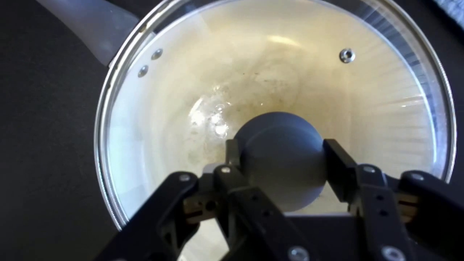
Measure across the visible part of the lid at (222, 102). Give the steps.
True size ≈ 27.0 cm
Endpoints: (96, 120), (443, 71)
Apparent size = √((443 − 96)² + (120 − 71)²) = 350 px
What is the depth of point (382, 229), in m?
0.079
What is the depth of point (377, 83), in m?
0.223
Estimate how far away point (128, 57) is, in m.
0.208
